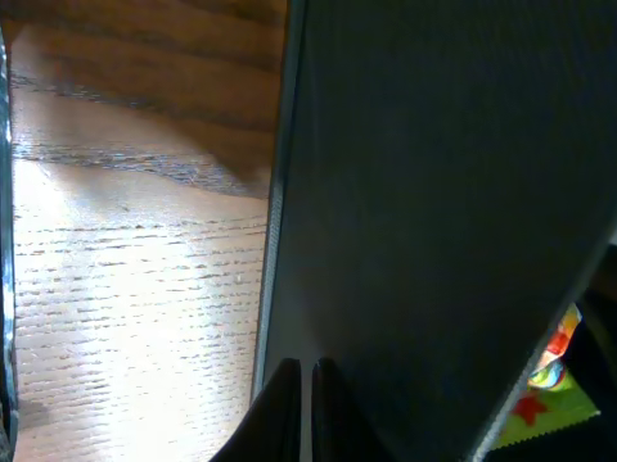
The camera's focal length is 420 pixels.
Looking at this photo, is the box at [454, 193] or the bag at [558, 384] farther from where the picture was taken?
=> the bag
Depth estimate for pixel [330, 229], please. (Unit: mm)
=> 94 millimetres
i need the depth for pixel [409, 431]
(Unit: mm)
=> 71 millimetres
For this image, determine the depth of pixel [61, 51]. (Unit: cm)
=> 8.2 centimetres
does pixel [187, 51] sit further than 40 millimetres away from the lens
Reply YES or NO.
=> YES
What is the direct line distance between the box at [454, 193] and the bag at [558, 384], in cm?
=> 17.6 centimetres
